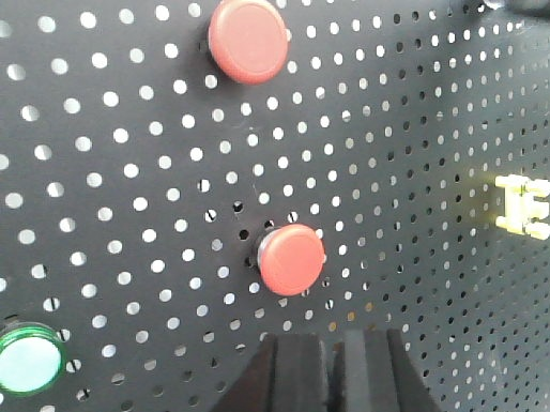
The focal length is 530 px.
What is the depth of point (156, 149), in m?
0.253
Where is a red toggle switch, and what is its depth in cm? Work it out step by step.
Pixel: (248, 36)
Edge pixels: (209, 42), (287, 42)
Size in the image = 287 - 209 = 78 px
Actual size ≈ 3.7 cm
Depth = focal length * actual size / size in the image = 530 * 3.7 / 78 = 25.1 cm
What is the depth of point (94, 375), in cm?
25.6
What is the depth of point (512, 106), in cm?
41.1
